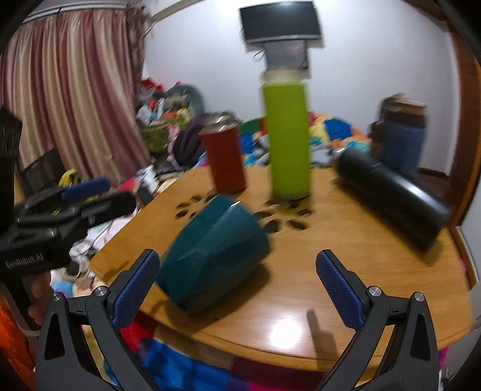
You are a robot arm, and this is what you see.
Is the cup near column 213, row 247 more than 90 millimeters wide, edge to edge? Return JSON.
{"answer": false}
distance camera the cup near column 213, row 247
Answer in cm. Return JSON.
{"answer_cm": 12.4}
